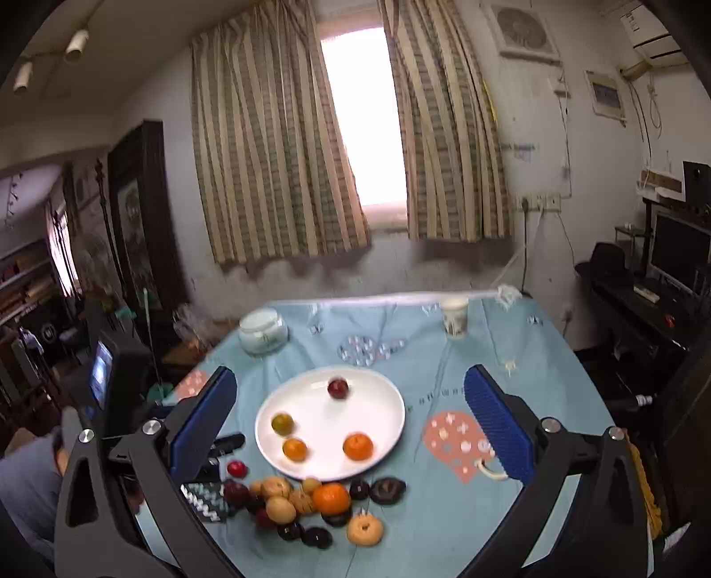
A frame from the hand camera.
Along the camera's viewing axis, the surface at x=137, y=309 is 154.6 cm out.
